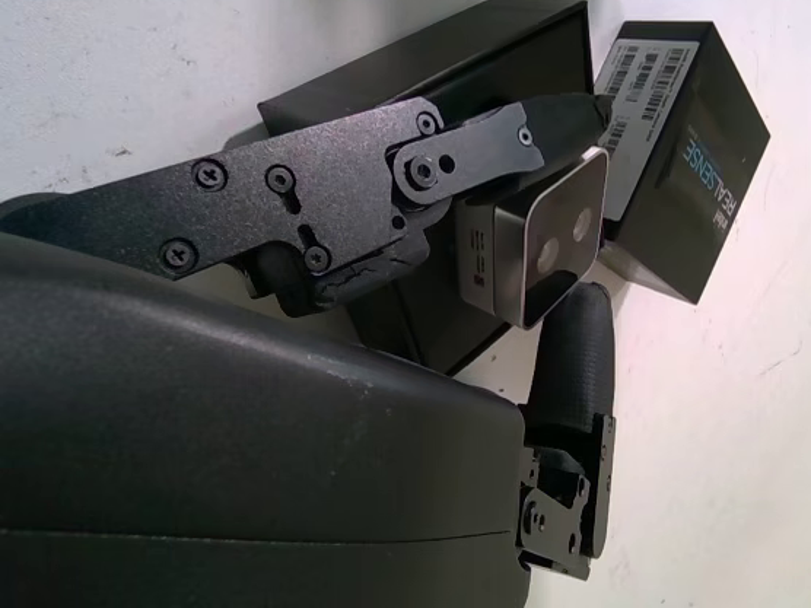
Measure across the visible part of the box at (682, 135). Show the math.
True size: about 12.1 cm
Edges: (680, 22), (687, 301)
Size in pixels = sqrt((687 - 680)^2 + (301 - 22)^2) = 279 px
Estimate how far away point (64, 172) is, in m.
0.125
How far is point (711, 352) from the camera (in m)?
0.399
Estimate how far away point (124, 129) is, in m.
0.131
